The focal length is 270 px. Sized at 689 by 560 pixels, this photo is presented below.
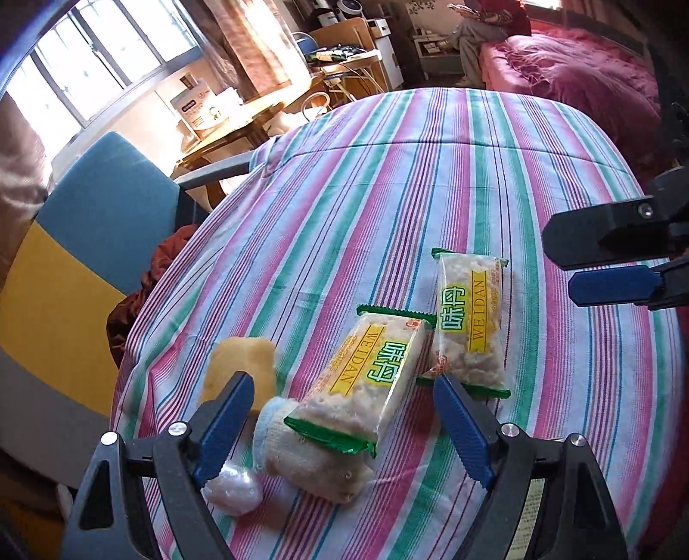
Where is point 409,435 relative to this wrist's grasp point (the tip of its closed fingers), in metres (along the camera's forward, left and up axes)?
(0.023, -0.044, -0.053)

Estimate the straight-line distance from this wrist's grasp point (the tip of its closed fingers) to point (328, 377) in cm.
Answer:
1.9

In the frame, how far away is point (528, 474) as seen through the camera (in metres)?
0.047

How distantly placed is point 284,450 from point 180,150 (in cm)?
127.2

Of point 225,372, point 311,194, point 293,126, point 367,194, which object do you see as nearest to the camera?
point 225,372

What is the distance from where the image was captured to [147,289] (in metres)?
0.405

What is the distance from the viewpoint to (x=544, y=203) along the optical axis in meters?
0.192

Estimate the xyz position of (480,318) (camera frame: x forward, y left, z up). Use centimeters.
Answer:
(15.0, -8.6, -1.0)

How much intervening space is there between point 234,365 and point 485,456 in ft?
0.593

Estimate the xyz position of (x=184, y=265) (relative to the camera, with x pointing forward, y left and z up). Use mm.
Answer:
(324, 224, 51)

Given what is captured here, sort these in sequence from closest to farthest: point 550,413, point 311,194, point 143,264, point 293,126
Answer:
point 550,413, point 311,194, point 143,264, point 293,126

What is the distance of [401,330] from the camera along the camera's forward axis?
16.9 centimetres

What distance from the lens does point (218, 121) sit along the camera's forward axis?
774 millimetres

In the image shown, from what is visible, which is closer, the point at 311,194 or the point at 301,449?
the point at 301,449

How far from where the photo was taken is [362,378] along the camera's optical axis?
14.2cm

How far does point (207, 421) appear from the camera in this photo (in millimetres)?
76

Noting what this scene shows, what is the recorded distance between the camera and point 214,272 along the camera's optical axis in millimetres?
312

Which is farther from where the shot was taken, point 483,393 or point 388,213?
point 388,213

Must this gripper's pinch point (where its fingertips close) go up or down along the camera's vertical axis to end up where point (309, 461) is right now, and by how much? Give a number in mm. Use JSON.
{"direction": "down", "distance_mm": 54}

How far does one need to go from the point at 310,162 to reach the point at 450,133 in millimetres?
218

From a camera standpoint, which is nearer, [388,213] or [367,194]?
[388,213]

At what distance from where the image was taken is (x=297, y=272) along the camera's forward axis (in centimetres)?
25.9

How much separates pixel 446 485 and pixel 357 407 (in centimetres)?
8.4

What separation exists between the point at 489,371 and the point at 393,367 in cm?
6.1

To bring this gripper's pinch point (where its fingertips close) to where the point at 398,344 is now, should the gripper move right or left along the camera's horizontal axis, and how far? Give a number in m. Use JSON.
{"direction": "right", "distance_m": 0.034}

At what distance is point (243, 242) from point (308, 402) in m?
0.251

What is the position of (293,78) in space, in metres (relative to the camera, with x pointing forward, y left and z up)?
(1.001, 0.260, 1.169)
